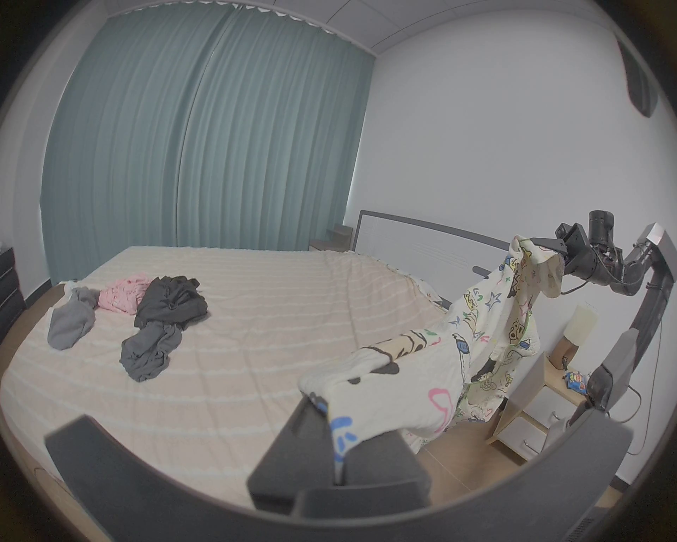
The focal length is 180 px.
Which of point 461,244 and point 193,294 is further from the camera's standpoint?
point 461,244

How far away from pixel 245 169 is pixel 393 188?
50.94 inches

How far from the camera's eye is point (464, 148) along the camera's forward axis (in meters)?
0.862

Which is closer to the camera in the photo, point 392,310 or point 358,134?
point 392,310

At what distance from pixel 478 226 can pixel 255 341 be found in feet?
3.849

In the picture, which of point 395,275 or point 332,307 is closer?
point 332,307

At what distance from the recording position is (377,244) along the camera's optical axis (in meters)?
1.524

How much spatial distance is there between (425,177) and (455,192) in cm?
26.8

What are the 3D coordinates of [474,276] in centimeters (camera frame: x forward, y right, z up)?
(82.1, 71.7, -2.7)

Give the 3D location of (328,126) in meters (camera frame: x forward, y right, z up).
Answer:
(1.542, -0.100, 1.464)

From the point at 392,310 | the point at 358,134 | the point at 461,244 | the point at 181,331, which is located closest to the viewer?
the point at 181,331

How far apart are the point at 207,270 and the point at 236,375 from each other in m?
0.724

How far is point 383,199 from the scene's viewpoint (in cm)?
149.9

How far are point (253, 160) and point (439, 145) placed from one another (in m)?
1.500

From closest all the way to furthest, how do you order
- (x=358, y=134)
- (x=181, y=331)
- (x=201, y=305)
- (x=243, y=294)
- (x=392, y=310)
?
(x=181, y=331)
(x=201, y=305)
(x=243, y=294)
(x=392, y=310)
(x=358, y=134)

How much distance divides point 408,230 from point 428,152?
0.607 meters

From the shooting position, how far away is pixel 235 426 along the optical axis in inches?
9.74

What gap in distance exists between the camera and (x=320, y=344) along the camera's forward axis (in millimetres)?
524

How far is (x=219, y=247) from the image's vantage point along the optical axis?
149.2cm

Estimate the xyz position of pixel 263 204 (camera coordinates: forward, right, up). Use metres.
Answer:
(1.575, -0.692, 0.622)

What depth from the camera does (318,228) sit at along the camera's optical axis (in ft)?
6.540

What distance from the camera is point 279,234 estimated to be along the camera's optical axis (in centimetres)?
176.0

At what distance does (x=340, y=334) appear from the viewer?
0.584 metres
